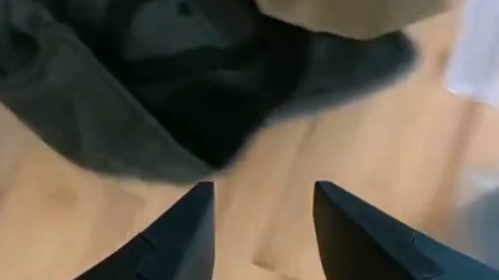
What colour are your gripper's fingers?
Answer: Black
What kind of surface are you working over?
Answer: A light wooden surface
which direction should the robot hand go, and how much, to face the spot seen at (126, 51) straight on
Round it. Use a full sentence.
Answer: Pointing the fingers straight at the spot seen at (126, 51) calls for a shift of 8 centimeters left and 2 centimeters up.
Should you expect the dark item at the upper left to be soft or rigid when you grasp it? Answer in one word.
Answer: Soft
